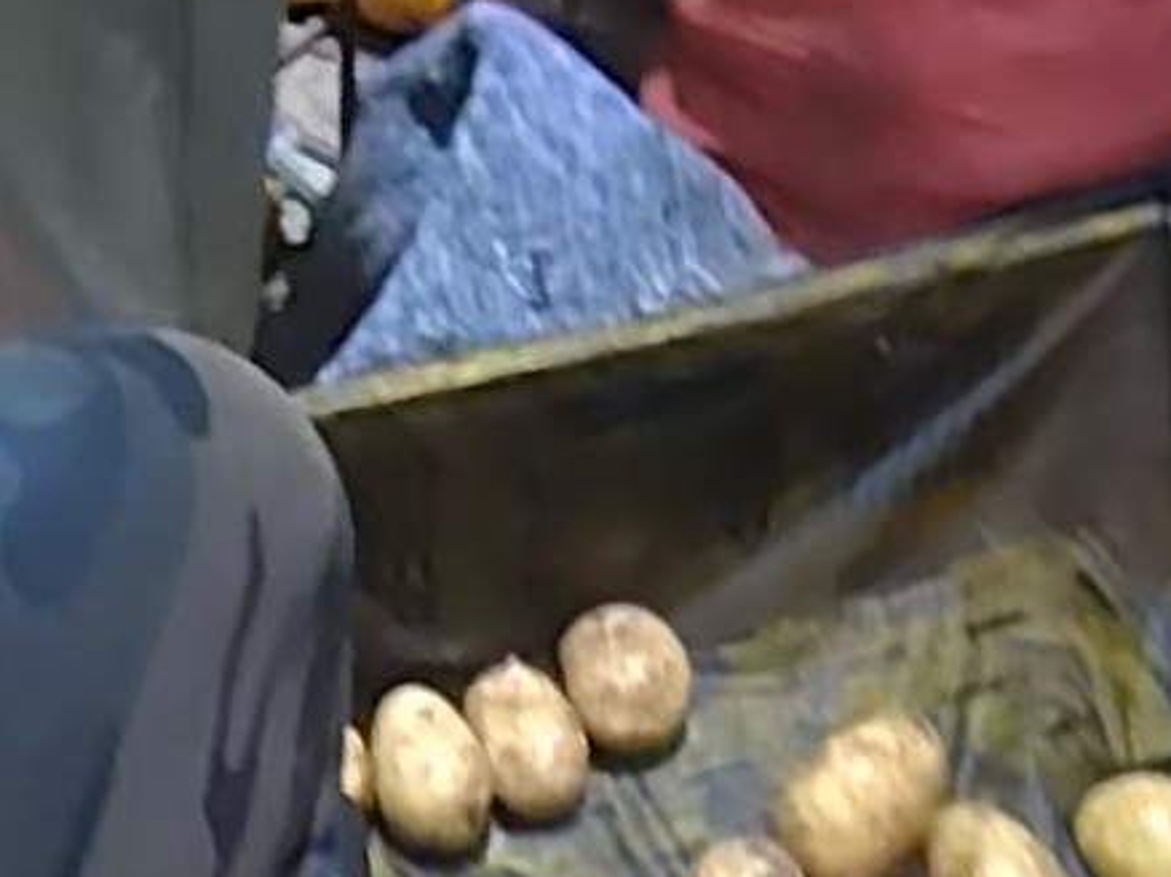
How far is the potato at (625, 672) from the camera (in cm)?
96.8
